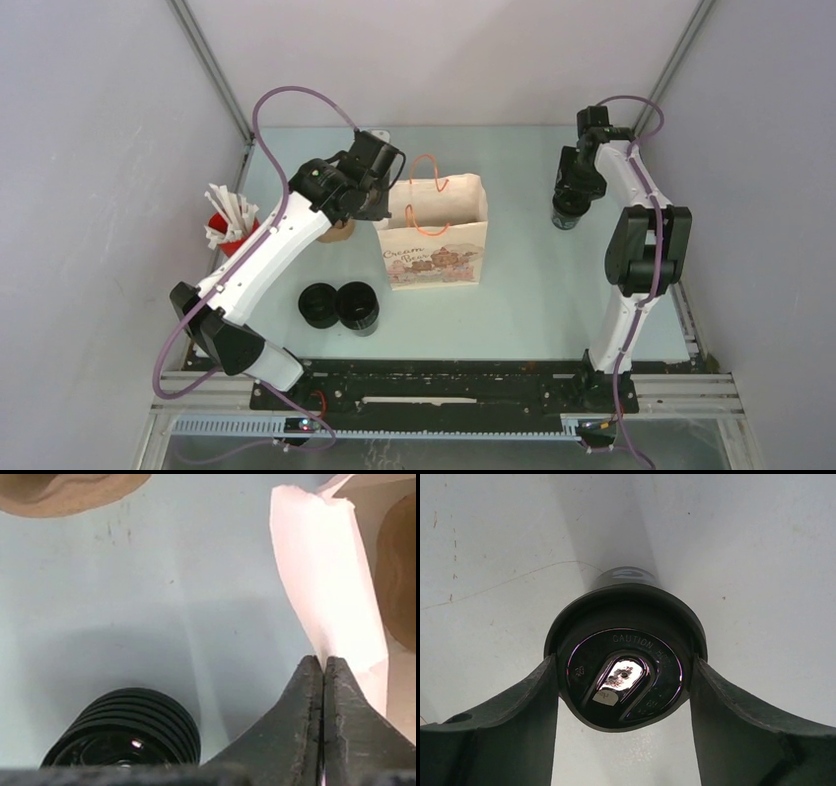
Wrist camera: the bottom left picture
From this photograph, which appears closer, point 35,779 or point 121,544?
point 35,779

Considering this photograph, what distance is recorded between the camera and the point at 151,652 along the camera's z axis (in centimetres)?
41.7

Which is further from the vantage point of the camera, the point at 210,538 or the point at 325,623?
the point at 210,538

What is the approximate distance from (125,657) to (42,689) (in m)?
0.066

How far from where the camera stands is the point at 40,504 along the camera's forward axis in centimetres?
32.7

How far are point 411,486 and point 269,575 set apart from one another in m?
0.117

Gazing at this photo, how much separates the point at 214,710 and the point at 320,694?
1.017ft

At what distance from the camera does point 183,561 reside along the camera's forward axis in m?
0.397

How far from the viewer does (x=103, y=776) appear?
36 mm

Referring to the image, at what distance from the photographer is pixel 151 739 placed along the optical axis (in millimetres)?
354

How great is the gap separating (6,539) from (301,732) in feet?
1.204

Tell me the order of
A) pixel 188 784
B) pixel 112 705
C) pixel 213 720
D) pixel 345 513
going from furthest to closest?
1. pixel 213 720
2. pixel 112 705
3. pixel 345 513
4. pixel 188 784

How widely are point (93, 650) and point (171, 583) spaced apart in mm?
76

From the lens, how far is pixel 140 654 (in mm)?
419

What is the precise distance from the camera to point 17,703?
446 mm

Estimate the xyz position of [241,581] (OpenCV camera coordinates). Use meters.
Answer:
(0.024, -0.033, 0.392)

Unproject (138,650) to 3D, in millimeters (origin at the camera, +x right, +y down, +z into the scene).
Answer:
(-47, 14, 419)

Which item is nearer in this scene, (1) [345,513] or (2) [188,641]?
(1) [345,513]

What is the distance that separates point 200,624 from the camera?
40.5 centimetres

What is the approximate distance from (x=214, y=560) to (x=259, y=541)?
34 mm

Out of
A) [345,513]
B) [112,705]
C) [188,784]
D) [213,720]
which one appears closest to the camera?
[188,784]

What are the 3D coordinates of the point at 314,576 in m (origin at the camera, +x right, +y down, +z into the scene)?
(0.026, -0.013, 0.136)

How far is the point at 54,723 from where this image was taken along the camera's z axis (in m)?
0.444
